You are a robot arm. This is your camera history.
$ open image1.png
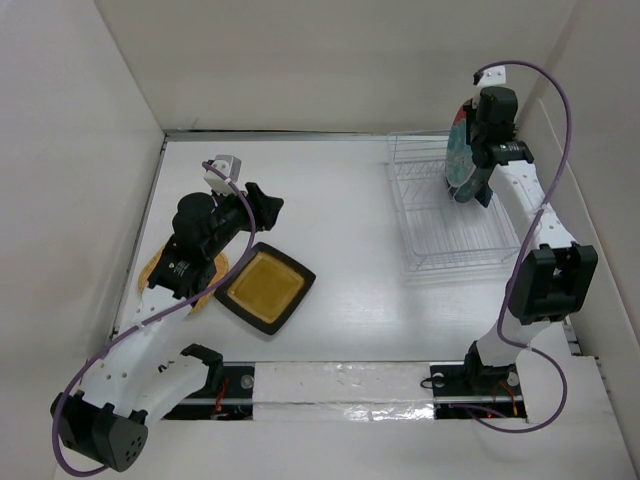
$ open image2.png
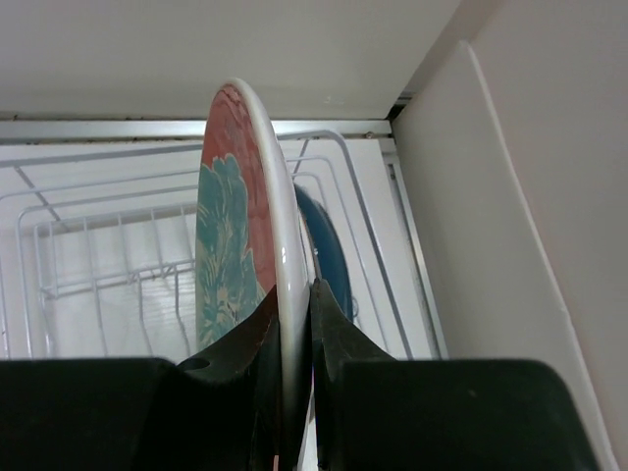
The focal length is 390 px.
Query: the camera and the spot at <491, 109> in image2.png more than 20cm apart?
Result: Yes
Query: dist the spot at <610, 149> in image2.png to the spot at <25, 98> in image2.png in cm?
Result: Roughly 55.4cm
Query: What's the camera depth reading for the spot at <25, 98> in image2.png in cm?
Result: Roughly 40.3cm
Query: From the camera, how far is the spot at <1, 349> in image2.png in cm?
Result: Roughly 34.3cm
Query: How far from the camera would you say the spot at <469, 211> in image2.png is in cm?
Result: Roughly 45.4cm
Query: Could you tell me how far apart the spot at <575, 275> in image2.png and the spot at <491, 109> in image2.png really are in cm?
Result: Roughly 19.0cm
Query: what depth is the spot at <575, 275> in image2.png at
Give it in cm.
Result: Roughly 34.1cm
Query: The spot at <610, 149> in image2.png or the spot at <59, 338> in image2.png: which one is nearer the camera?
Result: The spot at <610, 149> in image2.png
